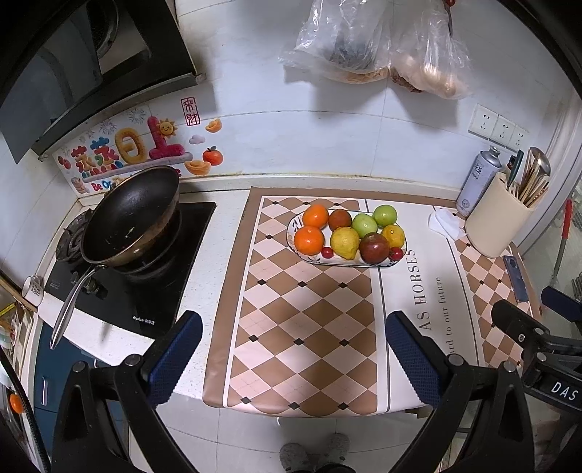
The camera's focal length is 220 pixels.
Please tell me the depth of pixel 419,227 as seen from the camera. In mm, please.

around 528 millimeters

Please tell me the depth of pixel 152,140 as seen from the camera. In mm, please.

around 506 millimeters

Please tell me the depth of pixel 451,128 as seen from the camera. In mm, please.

around 412 millimeters

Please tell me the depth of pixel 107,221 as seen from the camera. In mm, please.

around 459 millimeters

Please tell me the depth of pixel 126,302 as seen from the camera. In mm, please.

around 420 millimeters

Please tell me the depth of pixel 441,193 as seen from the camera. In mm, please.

around 581 millimeters

